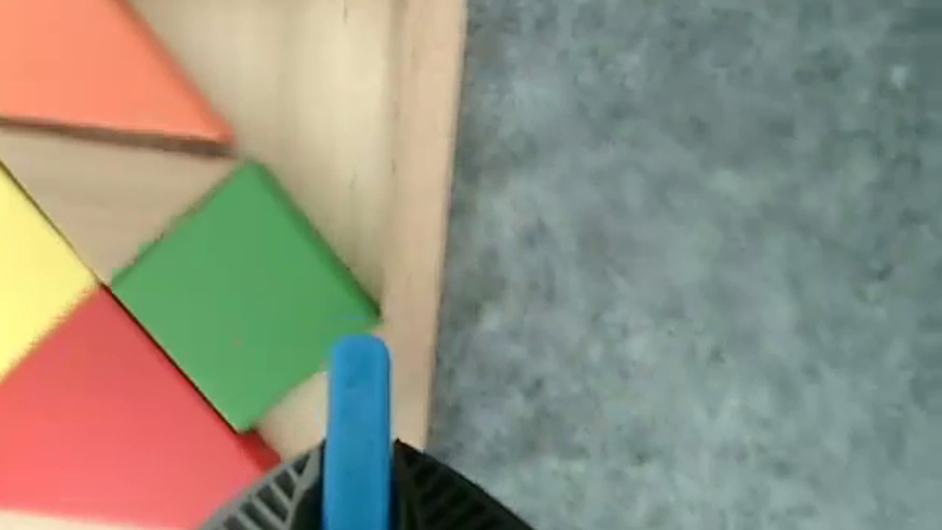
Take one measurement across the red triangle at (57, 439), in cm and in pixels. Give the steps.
Actual size ≈ 3.8 cm
Endpoints: (2, 381), (139, 526)
Size in pixels = √((139 - 2)² + (526 - 381)²) = 199 px
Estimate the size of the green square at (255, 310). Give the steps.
Actual size ≈ 3.5 cm
Endpoints: (181, 219), (308, 375)
Size in pixels = √((308 - 181)² + (375 - 219)²) = 201 px
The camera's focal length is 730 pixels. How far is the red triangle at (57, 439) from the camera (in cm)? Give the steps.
Depth = focal length · actual size / size in pixels = 730 · 3.8 / 199 = 13.9 cm
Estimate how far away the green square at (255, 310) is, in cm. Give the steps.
Depth = focal length · actual size / size in pixels = 730 · 3.5 / 201 = 12.7 cm
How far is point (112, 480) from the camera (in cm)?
14.5
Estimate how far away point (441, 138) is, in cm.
12.2
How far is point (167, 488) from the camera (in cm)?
14.4
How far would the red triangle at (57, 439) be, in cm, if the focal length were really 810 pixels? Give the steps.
Depth = focal length · actual size / size in pixels = 810 · 3.8 / 199 = 15.5 cm
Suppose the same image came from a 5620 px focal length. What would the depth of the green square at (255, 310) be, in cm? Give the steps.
Depth = focal length · actual size / size in pixels = 5620 · 3.5 / 201 = 97.9 cm
